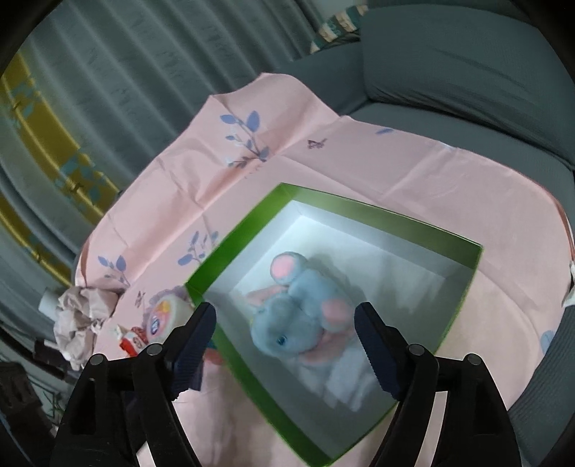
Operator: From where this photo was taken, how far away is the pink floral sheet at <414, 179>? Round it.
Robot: The pink floral sheet at <414, 179> sits about 12in away.
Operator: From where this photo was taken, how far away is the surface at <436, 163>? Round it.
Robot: The surface at <436, 163> sits about 11in away.
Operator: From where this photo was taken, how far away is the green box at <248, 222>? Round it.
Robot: The green box at <248, 222> sits about 11in away.
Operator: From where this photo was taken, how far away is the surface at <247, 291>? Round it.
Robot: The surface at <247, 291> sits about 12in away.
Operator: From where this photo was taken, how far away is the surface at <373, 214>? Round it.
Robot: The surface at <373, 214> sits about 8in away.
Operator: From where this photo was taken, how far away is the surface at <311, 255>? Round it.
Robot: The surface at <311, 255> sits about 11in away.
